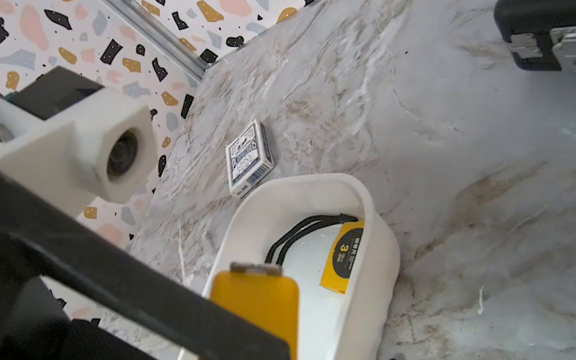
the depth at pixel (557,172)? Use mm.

267

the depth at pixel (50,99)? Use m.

0.131

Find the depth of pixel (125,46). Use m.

0.797

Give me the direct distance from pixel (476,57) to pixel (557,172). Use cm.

13.0

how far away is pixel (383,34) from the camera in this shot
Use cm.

46.8

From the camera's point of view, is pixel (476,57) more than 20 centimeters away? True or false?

True

